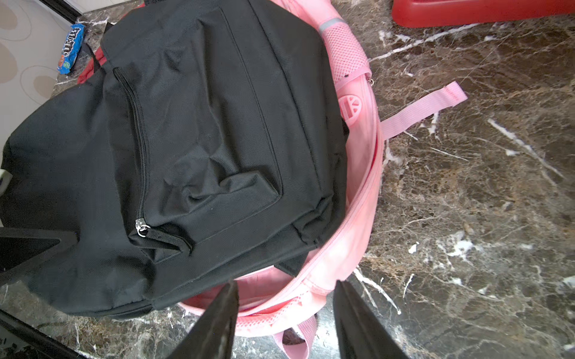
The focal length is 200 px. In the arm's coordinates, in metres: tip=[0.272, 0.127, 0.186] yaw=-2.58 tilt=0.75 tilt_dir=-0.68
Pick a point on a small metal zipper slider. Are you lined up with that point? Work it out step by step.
Small metal zipper slider: at (142, 227)
Spot straight below the gripper: (318, 261)
Offset right in the image: about -0.176 m
Offset up in the image: about 0.028 m
Image right, in the arm's axes = (cos(yaw), sin(yaw)) = (cos(-2.58), sin(-2.58)) = (-0.846, -0.533)
Image up, in the arm's axes = (-sin(yaw), cos(yaw)) = (0.533, -0.846)
Move = offset right * image right + offset up * image up = -0.176 * (-0.846, -0.533) + 0.028 * (0.533, -0.846) = (0.164, 0.070) m
Goal = tip + move = (0.272, 0.127) + (0.164, 0.070) = (0.436, 0.197) m
Distance to move = sqrt(0.164^2 + 0.070^2) = 0.178 m
Lined up (within 0.02 m)? 0.178 >= 0.02, so no
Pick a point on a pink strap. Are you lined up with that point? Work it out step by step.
Pink strap: at (448, 96)
Spot straight below the gripper: (318, 261)
Offset right in the image: about 0.158 m
Offset up in the image: about 0.180 m
Image right, in the arm's axes = (cos(yaw), sin(yaw)) = (cos(-2.58), sin(-2.58)) = (-0.846, -0.533)
Image up, in the arm's axes = (-sin(yaw), cos(yaw)) = (0.533, -0.846)
Move = offset right * image right + offset up * image up = 0.158 * (-0.846, -0.533) + 0.180 * (0.533, -0.846) = (-0.038, -0.236) m
Goal = tip + move = (0.272, 0.127) + (-0.038, -0.236) = (0.234, -0.109) m
Distance to move = sqrt((-0.038)^2 + (-0.236)^2) = 0.239 m
Lined up (within 0.02 m)? 0.239 >= 0.02, so no
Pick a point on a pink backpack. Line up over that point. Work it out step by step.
Pink backpack: at (282, 301)
Spot straight below the gripper: (318, 261)
Offset right in the image: about -0.037 m
Offset up in the image: about -0.037 m
Image right, in the arm's axes = (cos(yaw), sin(yaw)) = (cos(-2.58), sin(-2.58)) = (-0.846, -0.533)
Image up, in the arm's axes = (-sin(yaw), cos(yaw)) = (0.533, -0.846)
Move = offset right * image right + offset up * image up = -0.037 * (-0.846, -0.533) + (-0.037) * (0.533, -0.846) = (0.012, 0.051) m
Goal = tip + move = (0.272, 0.127) + (0.012, 0.051) = (0.284, 0.178) m
Distance to move = sqrt(0.012^2 + 0.051^2) = 0.052 m
Lined up before the move (within 0.02 m)? 0.052 >= 0.02, so no
